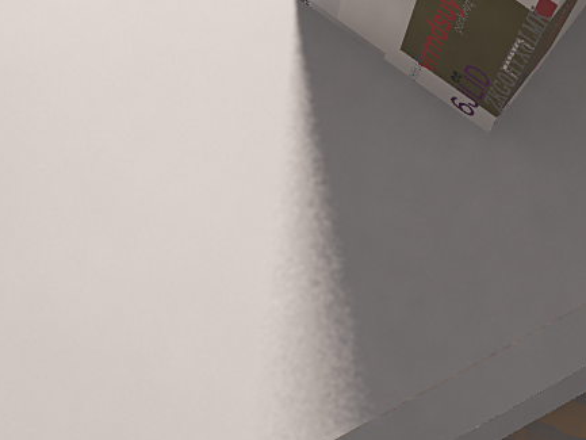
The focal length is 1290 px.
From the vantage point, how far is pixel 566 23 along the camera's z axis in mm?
361

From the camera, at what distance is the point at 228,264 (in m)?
0.350

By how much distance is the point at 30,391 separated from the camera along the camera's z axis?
0.334 metres

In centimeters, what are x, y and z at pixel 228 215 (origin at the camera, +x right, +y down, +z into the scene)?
(-1.8, -0.1, 35.5)

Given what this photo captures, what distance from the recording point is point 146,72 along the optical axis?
0.368m

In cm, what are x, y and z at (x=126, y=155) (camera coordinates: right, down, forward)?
(-4.6, -1.8, 35.9)

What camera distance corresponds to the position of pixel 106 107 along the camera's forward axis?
36.3 centimetres

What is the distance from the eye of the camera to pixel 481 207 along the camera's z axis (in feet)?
1.186

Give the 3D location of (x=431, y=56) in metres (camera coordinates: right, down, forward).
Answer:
(0.038, -0.045, 0.355)

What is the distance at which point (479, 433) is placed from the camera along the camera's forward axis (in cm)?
85.1

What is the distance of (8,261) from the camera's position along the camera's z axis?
34.6cm

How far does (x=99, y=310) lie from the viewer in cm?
34.3
